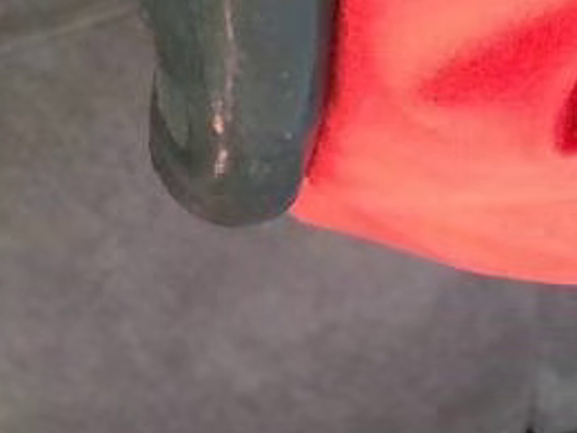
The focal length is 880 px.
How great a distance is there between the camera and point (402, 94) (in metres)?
0.065

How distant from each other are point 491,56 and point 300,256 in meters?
0.450

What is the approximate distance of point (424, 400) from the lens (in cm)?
66.4

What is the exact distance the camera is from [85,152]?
1.488ft

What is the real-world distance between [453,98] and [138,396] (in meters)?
0.521

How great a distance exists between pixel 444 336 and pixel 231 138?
0.550 metres

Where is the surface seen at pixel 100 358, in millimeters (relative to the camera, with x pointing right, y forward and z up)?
(-112, 524, -86)

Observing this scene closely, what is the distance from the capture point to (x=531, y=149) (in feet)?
0.211

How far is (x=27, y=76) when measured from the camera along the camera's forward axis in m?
0.446

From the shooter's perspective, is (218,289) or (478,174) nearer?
(478,174)

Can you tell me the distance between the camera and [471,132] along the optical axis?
6.4 cm

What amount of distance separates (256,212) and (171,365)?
0.474 m

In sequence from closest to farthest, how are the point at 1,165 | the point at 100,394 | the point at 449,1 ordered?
the point at 449,1 → the point at 1,165 → the point at 100,394

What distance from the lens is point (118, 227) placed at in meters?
0.472

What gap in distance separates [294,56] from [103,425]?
54.5 cm

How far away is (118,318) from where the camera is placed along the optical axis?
1.662 ft

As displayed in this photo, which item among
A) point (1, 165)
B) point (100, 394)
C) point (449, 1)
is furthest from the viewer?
point (100, 394)

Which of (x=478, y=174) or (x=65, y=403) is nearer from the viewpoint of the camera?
(x=478, y=174)

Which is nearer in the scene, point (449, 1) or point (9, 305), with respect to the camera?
point (449, 1)

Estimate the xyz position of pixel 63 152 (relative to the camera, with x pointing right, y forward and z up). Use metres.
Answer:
(-0.116, 0.452, 0.033)

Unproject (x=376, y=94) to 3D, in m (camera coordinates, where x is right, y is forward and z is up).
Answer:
(0.007, 0.066, 0.009)

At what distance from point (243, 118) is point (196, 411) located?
21.18 inches

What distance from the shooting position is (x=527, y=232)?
0.086m
